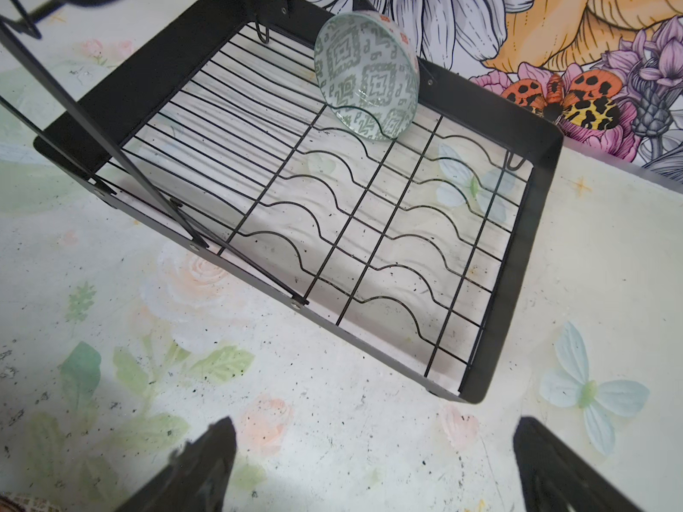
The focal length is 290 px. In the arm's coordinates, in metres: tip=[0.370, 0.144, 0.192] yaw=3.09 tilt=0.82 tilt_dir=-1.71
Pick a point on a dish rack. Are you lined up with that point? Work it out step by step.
Dish rack: at (523, 263)
Spot straight below the gripper: (355, 400)
Gap right in the picture ≈ 0.143 m
Gap up in the picture ≈ 0.104 m
Picture right, in the arm's axes = (cos(yaw), sin(yaw)) = (cos(3.09), sin(3.09)) = (-0.999, 0.052)
Picture up, in the arm's axes = (-sin(yaw), cos(yaw)) = (-0.052, -0.999)
Move = gap right · picture right + gap up · picture up = 0.143 · (-0.999, 0.052) + 0.104 · (-0.052, -0.999) = (-0.148, -0.096) m
New position = tip + move = (0.370, 0.144) + (-0.148, -0.096) = (0.222, 0.048) m
Distance to move = √((-0.148)² + (-0.096)²) = 0.176 m
Lined up (within 0.02 m)? 0.176 ≥ 0.02, so no
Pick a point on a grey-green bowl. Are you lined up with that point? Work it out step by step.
Grey-green bowl: at (367, 76)
Spot straight below the gripper: (355, 400)
Gap right in the picture ≈ 0.008 m
Gap up in the picture ≈ 0.329 m
Picture right, in the arm's axes = (cos(yaw), sin(yaw)) = (cos(3.09), sin(3.09)) = (-0.999, 0.052)
Picture up, in the arm's axes = (-sin(yaw), cos(yaw)) = (-0.052, -0.999)
Move = gap right · picture right + gap up · picture up = 0.008 · (-0.999, 0.052) + 0.329 · (-0.052, -0.999) = (-0.025, -0.328) m
New position = tip + move = (0.370, 0.144) + (-0.025, -0.328) = (0.345, -0.184) m
Distance to move = √((-0.025)² + (-0.328)²) = 0.329 m
Lined up (within 0.02 m)? 0.329 ≥ 0.02, so no
